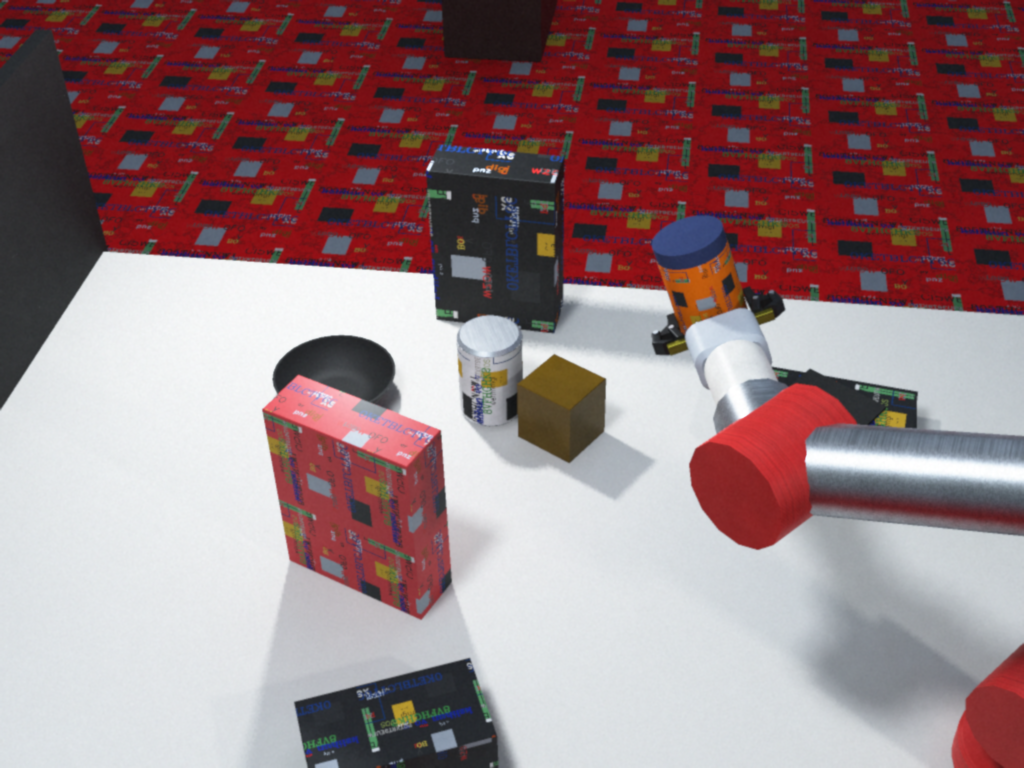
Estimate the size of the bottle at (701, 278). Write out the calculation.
Actual span ≈ 9.4 cm
Opposite edges: (681, 219), (714, 316)
Span in pixels = √((714 − 681)² + (316 − 219)²) = 102 px
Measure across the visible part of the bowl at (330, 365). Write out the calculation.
Actual span ≈ 14.0 cm
Opposite edges: (279, 360), (395, 372)
Span in pixels = √((395 − 279)² + (372 − 360)²) = 117 px
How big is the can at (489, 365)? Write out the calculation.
Actual span ≈ 12.5 cm
Opposite edges: (489, 316), (489, 425)
Span in pixels = 425 − 316 = 109 px
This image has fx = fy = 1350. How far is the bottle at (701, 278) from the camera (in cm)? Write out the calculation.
Depth = focal length × actual span ÷ span in pixels = 1350 × 9.4 ÷ 102 = 124.4 cm
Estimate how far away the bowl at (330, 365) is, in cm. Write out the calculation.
Depth = focal length × actual span ÷ span in pixels = 1350 × 14.0 ÷ 117 = 161.5 cm
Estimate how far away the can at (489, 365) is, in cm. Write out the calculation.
Depth = focal length × actual span ÷ span in pixels = 1350 × 12.5 ÷ 109 = 154.8 cm
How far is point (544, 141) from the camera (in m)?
3.503
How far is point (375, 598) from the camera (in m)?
1.359
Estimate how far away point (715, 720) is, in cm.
124.2
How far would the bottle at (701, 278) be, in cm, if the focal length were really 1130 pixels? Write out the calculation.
Depth = focal length × actual span ÷ span in pixels = 1130 × 9.4 ÷ 102 = 104.1 cm
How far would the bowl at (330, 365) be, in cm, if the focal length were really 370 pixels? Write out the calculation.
Depth = focal length × actual span ÷ span in pixels = 370 × 14.0 ÷ 117 = 44.3 cm
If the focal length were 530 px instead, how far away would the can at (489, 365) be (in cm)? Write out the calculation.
Depth = focal length × actual span ÷ span in pixels = 530 × 12.5 ÷ 109 = 60.8 cm
